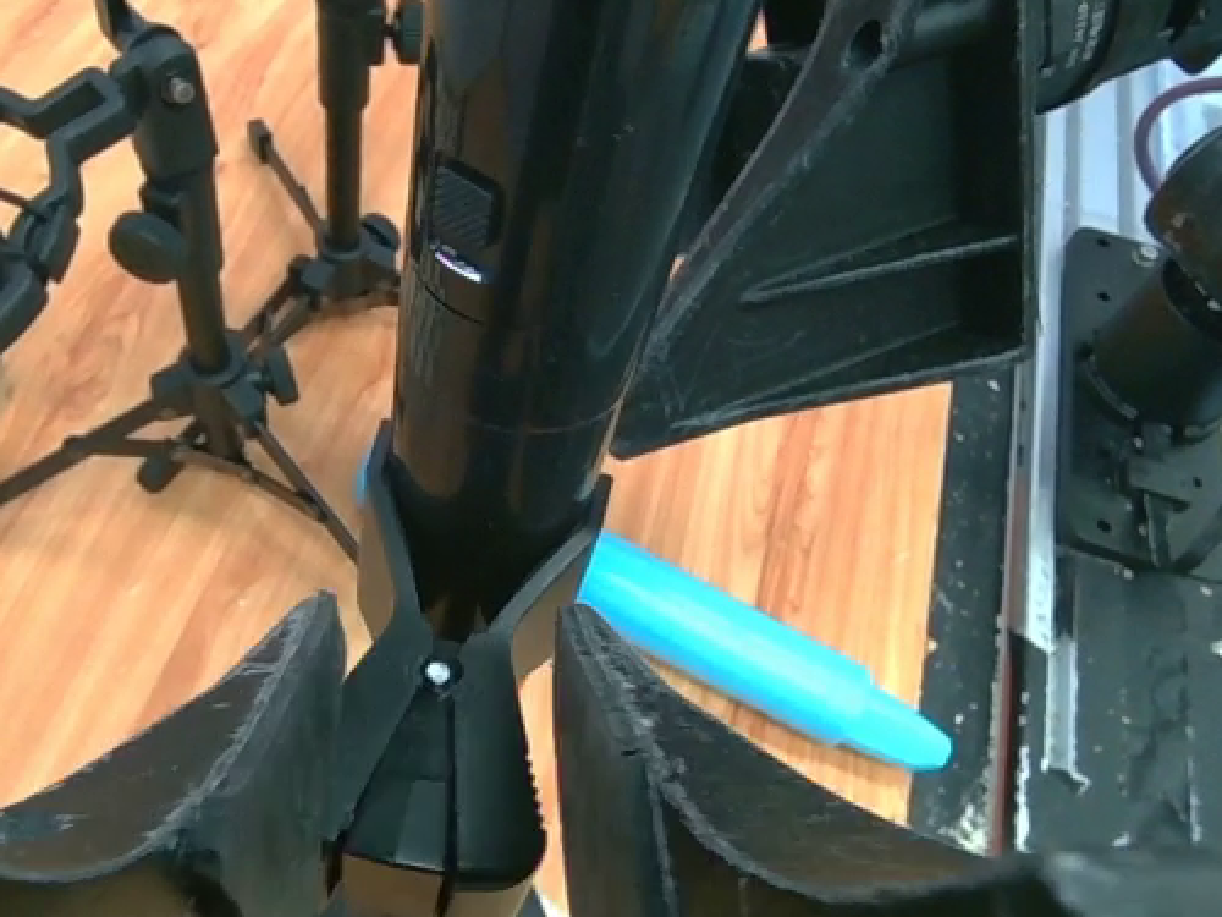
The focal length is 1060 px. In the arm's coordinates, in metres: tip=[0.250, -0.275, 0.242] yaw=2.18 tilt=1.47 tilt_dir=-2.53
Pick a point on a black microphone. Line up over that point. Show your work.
Black microphone: at (536, 223)
Going straight down, the gripper lands at: (442, 648)
Gap right in the picture ≈ 0.009 m
Gap up in the picture ≈ 0.025 m
Picture right, in the arm's axes = (cos(yaw), sin(yaw)) = (cos(2.18), sin(2.18)) = (-0.572, 0.820)
Picture up, in the arm's axes = (-sin(yaw), cos(yaw)) = (-0.820, -0.572)
Move = gap right * picture right + gap up * picture up = 0.009 * (-0.572, 0.820) + 0.025 * (-0.820, -0.572) = (-0.026, -0.007) m
Goal = tip + move = (0.250, -0.275) + (-0.026, -0.007) = (0.224, -0.282) m
Length of the move = sqrt((-0.026)^2 + (-0.007)^2) = 0.027 m
Already lined up (within 0.02 m)? 0.027 >= 0.02, so no
